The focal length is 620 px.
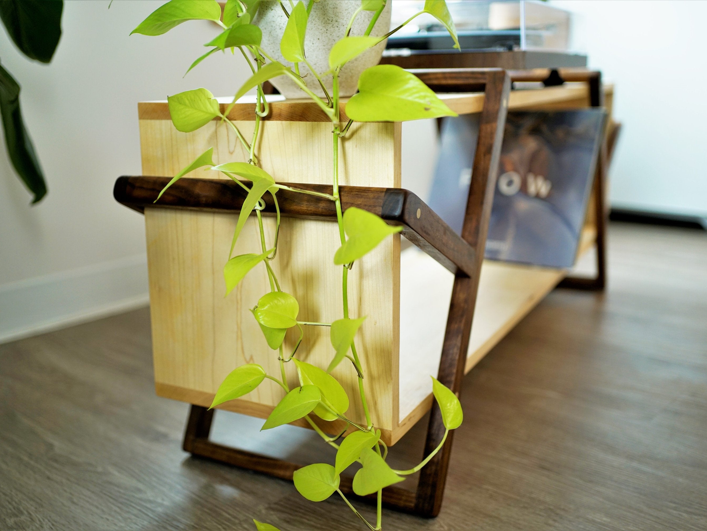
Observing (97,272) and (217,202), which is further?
(97,272)

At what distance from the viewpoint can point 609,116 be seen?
1759mm

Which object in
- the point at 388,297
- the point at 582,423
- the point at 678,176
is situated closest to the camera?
the point at 388,297

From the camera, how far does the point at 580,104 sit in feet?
5.69

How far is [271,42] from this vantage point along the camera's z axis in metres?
0.72

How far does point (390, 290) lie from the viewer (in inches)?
26.6

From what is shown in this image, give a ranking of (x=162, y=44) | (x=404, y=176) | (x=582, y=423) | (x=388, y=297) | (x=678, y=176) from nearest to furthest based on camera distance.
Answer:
(x=388, y=297)
(x=582, y=423)
(x=162, y=44)
(x=404, y=176)
(x=678, y=176)

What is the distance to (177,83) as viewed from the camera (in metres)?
1.31

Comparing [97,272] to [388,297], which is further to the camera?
[97,272]

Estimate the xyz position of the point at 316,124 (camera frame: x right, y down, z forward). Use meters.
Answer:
(-0.04, -0.15, 0.68)

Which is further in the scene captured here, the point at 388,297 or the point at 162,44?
the point at 162,44

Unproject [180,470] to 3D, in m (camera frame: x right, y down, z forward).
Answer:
(-0.25, 0.30, 0.90)

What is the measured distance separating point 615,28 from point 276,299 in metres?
1.15

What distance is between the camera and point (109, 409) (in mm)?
1083

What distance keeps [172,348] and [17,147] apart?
69 cm

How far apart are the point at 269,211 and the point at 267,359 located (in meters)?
0.19

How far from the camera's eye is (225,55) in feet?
3.73

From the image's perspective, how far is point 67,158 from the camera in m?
1.50

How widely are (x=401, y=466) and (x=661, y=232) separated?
183 centimetres

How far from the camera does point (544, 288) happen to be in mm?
1325

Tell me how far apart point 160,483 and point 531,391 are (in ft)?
2.18

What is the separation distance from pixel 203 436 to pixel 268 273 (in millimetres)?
341

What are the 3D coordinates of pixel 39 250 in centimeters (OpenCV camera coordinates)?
(-76, -4, 148)
